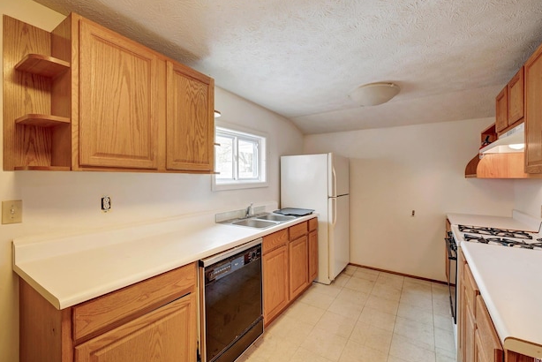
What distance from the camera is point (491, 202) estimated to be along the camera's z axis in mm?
2789

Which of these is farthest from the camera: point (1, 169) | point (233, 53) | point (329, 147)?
point (329, 147)

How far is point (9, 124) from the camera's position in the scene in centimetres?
122

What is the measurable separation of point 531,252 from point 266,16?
2.16m

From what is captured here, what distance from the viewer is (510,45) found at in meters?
1.57

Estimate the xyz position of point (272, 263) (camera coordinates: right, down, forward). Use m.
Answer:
(0.01, 0.74, 2.17)

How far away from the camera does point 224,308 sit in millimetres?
1621

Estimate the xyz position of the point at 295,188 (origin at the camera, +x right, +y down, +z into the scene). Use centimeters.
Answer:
(33, 10, 323)

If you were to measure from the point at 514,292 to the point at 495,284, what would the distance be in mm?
68

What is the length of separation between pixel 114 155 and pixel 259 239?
1.17 meters

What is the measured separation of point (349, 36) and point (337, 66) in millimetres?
417

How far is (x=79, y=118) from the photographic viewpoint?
1.20 m

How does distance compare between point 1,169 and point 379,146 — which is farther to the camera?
point 379,146

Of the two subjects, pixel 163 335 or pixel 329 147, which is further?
pixel 329 147

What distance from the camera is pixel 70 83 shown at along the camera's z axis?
1182 mm

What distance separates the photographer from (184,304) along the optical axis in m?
1.36

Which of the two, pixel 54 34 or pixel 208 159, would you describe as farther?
pixel 208 159

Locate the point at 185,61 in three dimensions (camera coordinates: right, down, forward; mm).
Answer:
(-660, -927, 1854)

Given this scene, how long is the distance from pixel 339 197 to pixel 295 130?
1.28 metres

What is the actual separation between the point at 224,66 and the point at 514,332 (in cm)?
217

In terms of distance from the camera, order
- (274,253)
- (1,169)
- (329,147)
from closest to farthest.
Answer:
1. (1,169)
2. (274,253)
3. (329,147)

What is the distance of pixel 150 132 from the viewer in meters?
1.51

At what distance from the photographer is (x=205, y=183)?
2.27 m
